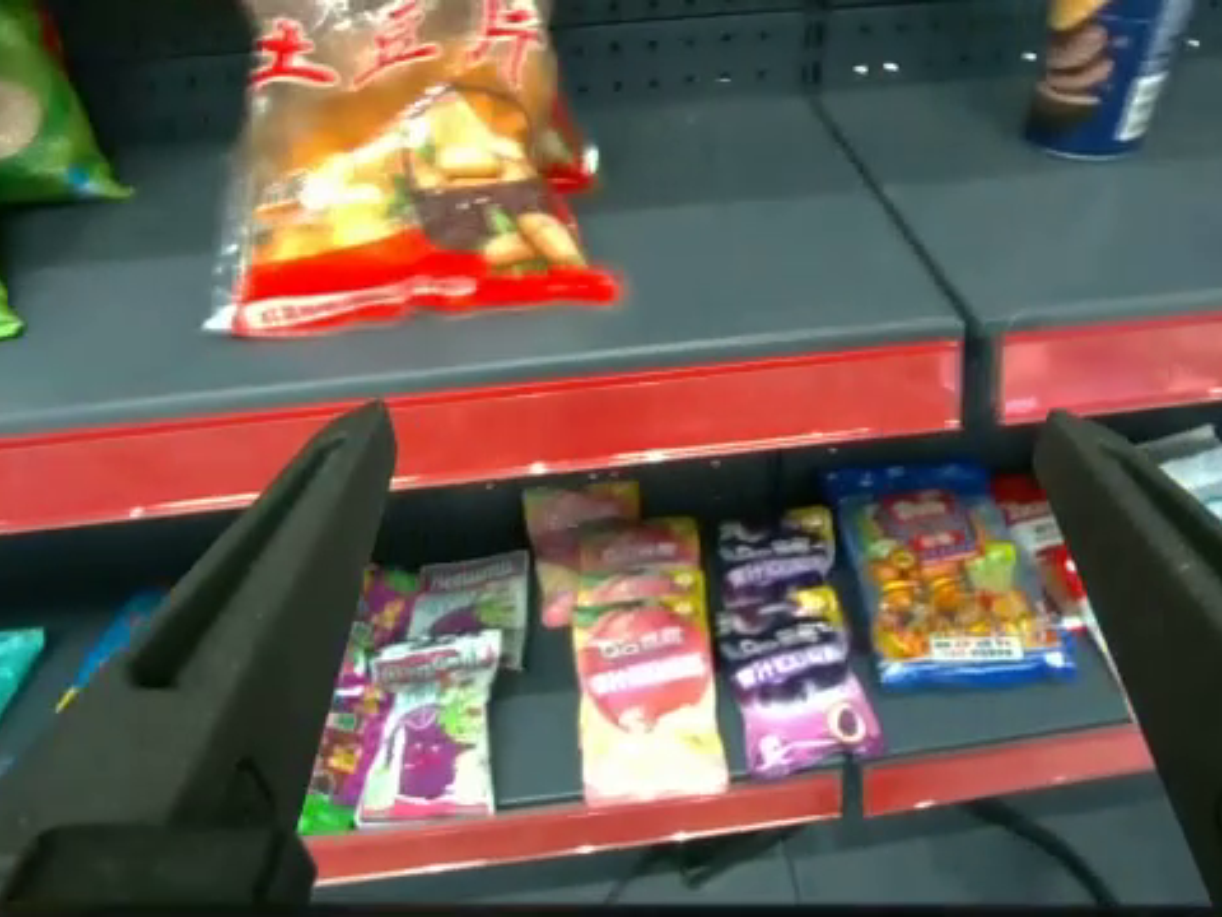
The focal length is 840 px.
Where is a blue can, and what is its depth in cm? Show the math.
Pixel: (1113, 36)
Opposite edges: (1043, 62), (1161, 85)
Size in the image = √((1161 - 1043)² + (85 - 62)²) = 120 px
Actual size ≈ 6.3 cm
Depth = focal length × actual size / size in the image = 840 × 6.3 / 120 = 44.1 cm
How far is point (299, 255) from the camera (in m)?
0.380
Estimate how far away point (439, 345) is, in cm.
37.1
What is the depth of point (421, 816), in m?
0.635
